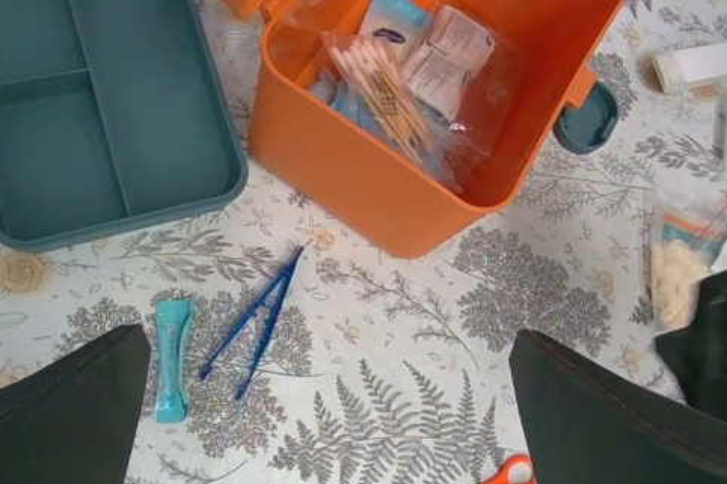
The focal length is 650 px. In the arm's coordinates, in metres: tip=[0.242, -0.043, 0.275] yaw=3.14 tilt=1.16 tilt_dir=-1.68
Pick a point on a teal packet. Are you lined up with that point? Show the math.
Teal packet: at (172, 359)
Where the gripper would land if lowered straight down: (236, 406)
Error right in the picture ≈ -0.040 m
Error up in the picture ≈ 0.027 m
Picture right, in the arm's axes = (cos(yaw), sin(yaw)) = (cos(3.14), sin(3.14)) = (-1.000, 0.002)
Picture up, in the arm's axes = (-sin(yaw), cos(yaw)) = (-0.002, -1.000)
Move = error right × picture right + error up × picture up = -0.040 × (-1.000, 0.002) + 0.027 × (-0.002, -1.000) = (0.040, -0.027) m
Target = tip + move = (0.242, -0.043) + (0.040, -0.027) = (0.282, -0.070) m
Distance to move = √(0.040² + (-0.027)²) = 0.048 m
Lined up (within 0.02 m)? 0.048 ≥ 0.02, so no
